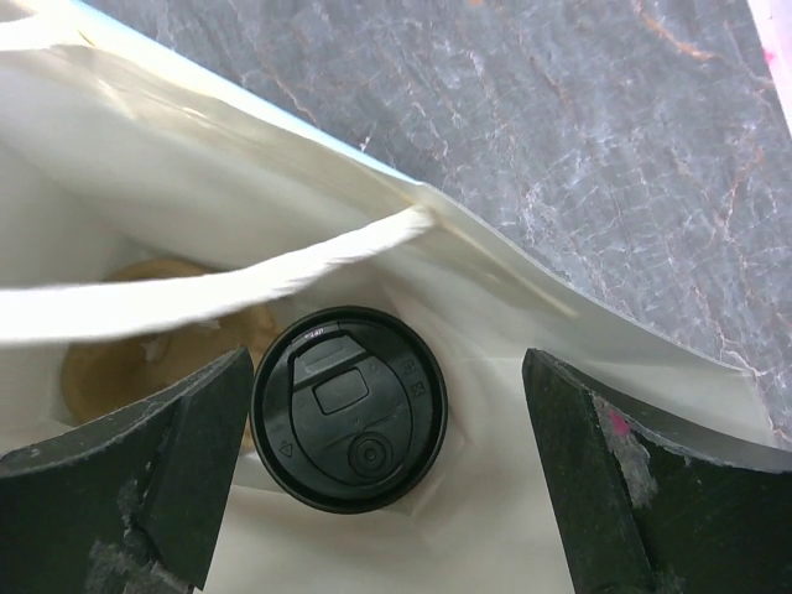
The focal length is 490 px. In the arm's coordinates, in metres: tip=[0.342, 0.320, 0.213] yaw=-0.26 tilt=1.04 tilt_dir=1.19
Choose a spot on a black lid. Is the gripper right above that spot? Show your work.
Black lid: at (344, 389)
Spot straight below the gripper: (363, 368)
Error right in the picture ≈ -0.008 m
Error up in the picture ≈ -0.008 m
Picture right, in the arm's axes = (cos(yaw), sin(yaw)) = (cos(-0.26), sin(-0.26)) = (0.966, -0.257)
Picture up, in the arm's axes = (-sin(yaw), cos(yaw)) = (0.257, 0.966)
Move = error right · picture right + error up · picture up = -0.008 · (0.966, -0.257) + (-0.008) · (0.257, 0.966) = (-0.010, -0.006) m
Target = tip + move = (0.342, 0.320) + (-0.010, -0.006) = (0.332, 0.314) m
Length of the move = √((-0.010)² + (-0.006)²) = 0.012 m
Lined up (within 0.02 m)? 0.012 < 0.02, so yes
